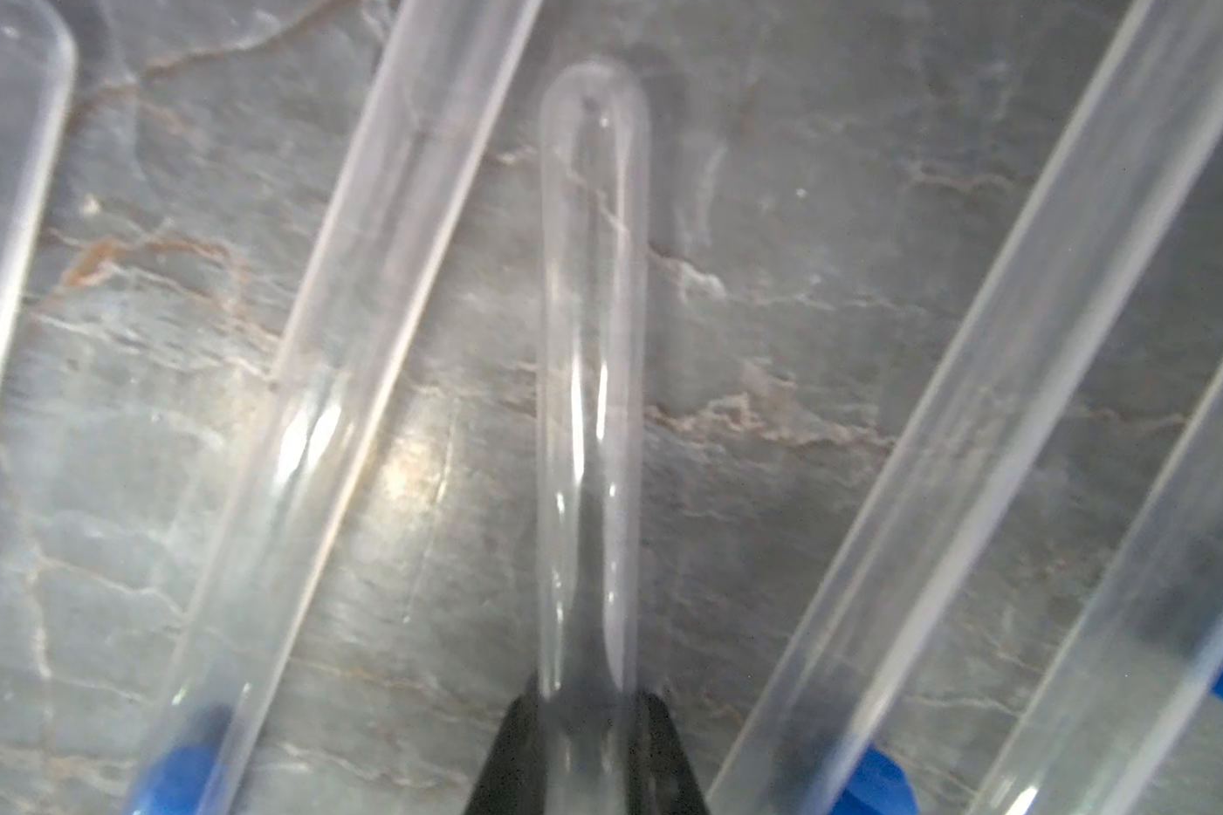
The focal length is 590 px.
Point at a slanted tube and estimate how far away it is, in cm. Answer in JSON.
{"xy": [593, 122], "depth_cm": 7.6}
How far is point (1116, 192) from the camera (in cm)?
7.7
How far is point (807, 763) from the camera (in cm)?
9.8
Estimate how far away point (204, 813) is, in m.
0.09
